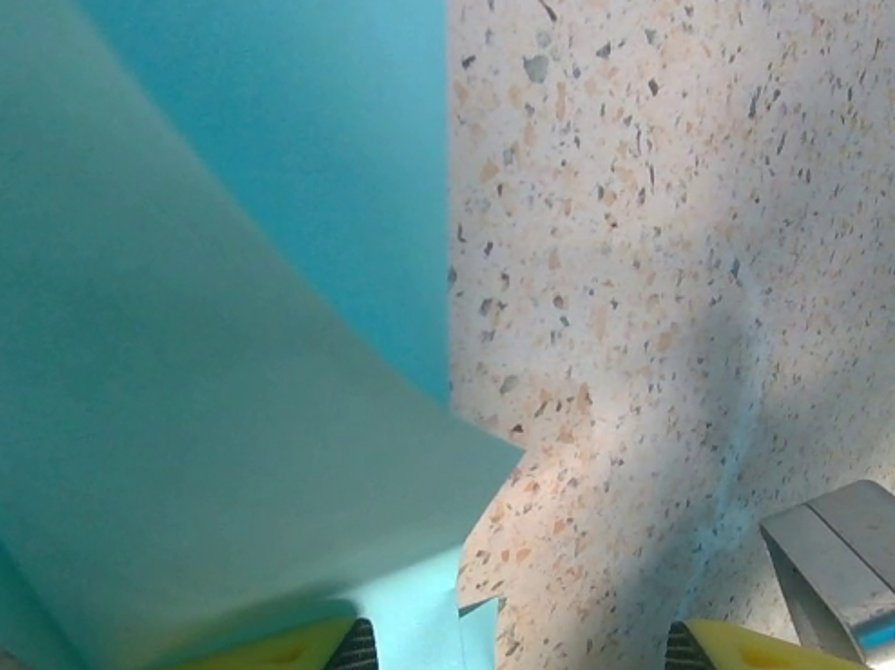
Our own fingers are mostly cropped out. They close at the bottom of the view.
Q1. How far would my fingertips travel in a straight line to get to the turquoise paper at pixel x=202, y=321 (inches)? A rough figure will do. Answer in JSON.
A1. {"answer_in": 2}

